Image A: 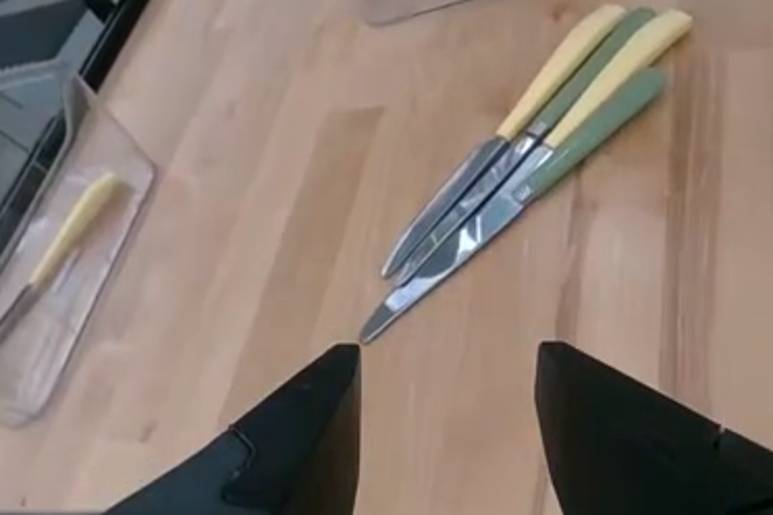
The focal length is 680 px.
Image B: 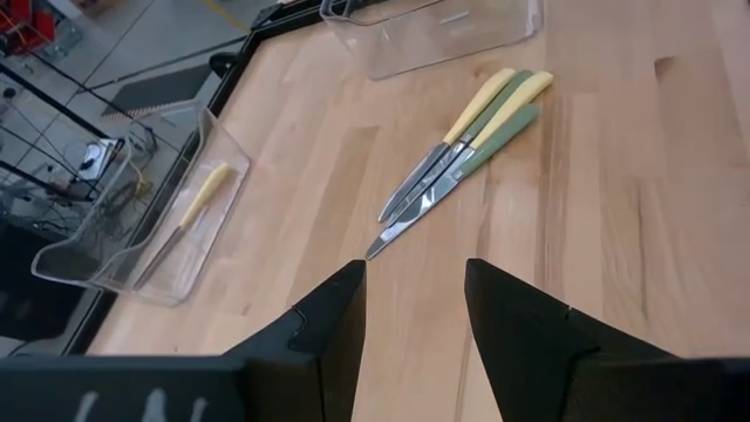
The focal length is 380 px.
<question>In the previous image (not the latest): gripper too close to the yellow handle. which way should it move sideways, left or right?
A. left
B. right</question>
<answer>A.</answer>
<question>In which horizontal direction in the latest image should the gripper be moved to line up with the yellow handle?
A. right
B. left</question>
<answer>A.</answer>
